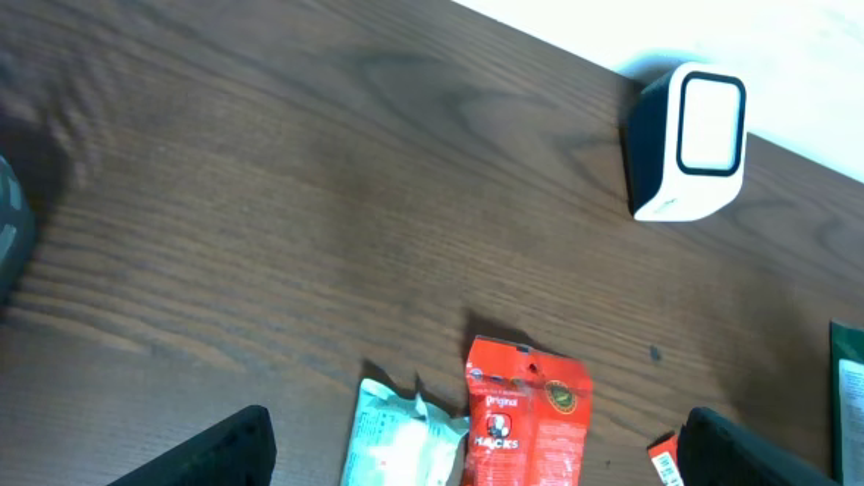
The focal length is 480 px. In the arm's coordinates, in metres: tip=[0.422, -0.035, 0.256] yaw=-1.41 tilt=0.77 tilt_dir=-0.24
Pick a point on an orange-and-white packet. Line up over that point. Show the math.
Orange-and-white packet: at (663, 452)
Where the gripper would land: (339, 396)
Offset right in the picture ≈ 0.275 m
Offset up in the picture ≈ -0.048 m
Picture right, in the arm's axes = (cos(yaw), sin(yaw)) = (cos(-1.41), sin(-1.41)) = (0.160, -0.987)
Picture up, in the arm's axes = (-sin(yaw), cos(yaw)) = (0.987, 0.160)
Move = offset right × picture right + offset up × picture up = 0.275 × (0.160, -0.987) + (-0.048) × (0.987, 0.160) = (-0.003, -0.279) m
Target = tip + move = (0.422, -0.035) + (-0.003, -0.279) = (0.419, -0.314) m
Length of the move = √((-0.003)² + (-0.279)²) = 0.279 m
Lined up already (within 0.02 m)? 0.279 ≥ 0.02, so no
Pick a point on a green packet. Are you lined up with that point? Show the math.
Green packet: at (405, 432)
Where the gripper would land: (339, 396)
Offset right in the picture ≈ 0.042 m
Offset up in the picture ≈ -0.022 m
Picture right, in the arm's axes = (cos(yaw), sin(yaw)) = (cos(-1.41), sin(-1.41)) = (0.160, -0.987)
Picture up, in the arm's axes = (-sin(yaw), cos(yaw)) = (0.987, 0.160)
Move = offset right × picture right + offset up × picture up = 0.042 × (0.160, -0.987) + (-0.022) × (0.987, 0.160) = (-0.015, -0.045) m
Target = tip + move = (0.422, -0.035) + (-0.015, -0.045) = (0.407, -0.080) m
Length of the move = √((-0.015)² + (-0.045)²) = 0.047 m
Lined up (within 0.02 m)? 0.047 ≥ 0.02, so no
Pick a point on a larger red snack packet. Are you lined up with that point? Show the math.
Larger red snack packet: at (530, 383)
Where the gripper would land: (339, 396)
Offset right in the picture ≈ 0.133 m
Offset up in the picture ≈ 0.010 m
Picture right, in the arm's axes = (cos(yaw), sin(yaw)) = (cos(-1.41), sin(-1.41)) = (0.160, -0.987)
Picture up, in the arm's axes = (-sin(yaw), cos(yaw)) = (0.987, 0.160)
Move = offset right × picture right + offset up × picture up = 0.133 × (0.160, -0.987) + 0.010 × (0.987, 0.160) = (0.031, -0.130) m
Target = tip + move = (0.422, -0.035) + (0.031, -0.130) = (0.453, -0.165) m
Length of the move = √(0.031² + (-0.130)²) = 0.134 m
Lined up (within 0.02 m)? 0.134 ≥ 0.02, so no
